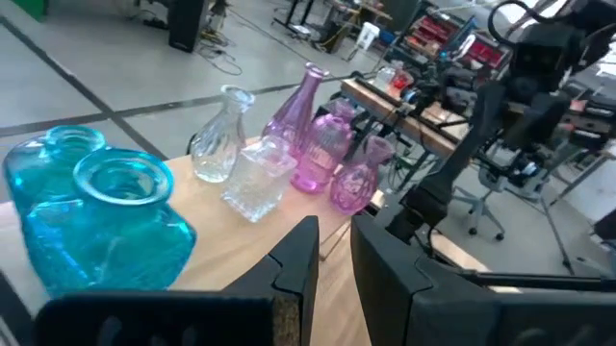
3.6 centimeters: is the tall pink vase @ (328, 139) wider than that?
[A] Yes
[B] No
A
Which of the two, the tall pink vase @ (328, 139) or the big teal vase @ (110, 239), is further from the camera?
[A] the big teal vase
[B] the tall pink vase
B
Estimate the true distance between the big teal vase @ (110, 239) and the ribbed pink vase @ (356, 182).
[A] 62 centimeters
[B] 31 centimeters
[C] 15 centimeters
B
